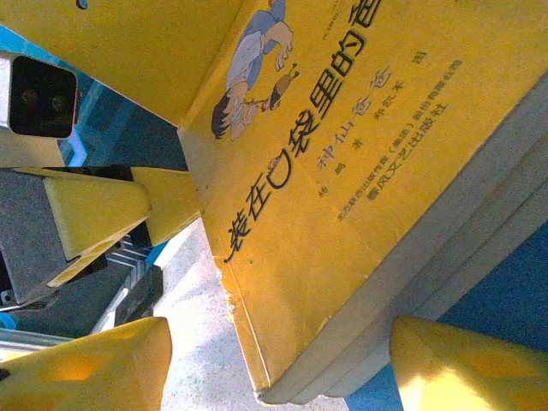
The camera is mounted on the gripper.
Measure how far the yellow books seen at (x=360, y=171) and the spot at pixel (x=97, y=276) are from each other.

80.8 cm

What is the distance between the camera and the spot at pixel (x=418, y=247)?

7.7 cm

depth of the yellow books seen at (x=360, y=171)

8.8 cm

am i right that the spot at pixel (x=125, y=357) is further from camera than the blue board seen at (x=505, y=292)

no

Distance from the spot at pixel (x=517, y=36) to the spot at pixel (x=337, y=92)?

4.9 cm

